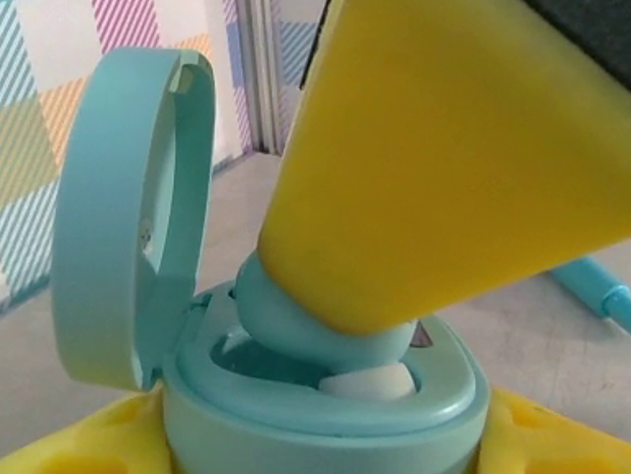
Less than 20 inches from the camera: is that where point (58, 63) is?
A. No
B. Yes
A. No
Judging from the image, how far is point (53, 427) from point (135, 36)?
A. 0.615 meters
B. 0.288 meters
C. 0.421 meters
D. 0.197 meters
C. 0.421 meters
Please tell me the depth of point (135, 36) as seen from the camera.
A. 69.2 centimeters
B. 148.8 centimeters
A. 69.2 centimeters
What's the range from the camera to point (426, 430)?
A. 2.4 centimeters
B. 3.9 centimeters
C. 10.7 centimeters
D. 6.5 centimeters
D. 6.5 centimeters
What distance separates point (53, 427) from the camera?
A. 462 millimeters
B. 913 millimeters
A. 462 millimeters
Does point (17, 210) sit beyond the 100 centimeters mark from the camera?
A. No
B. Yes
A. No
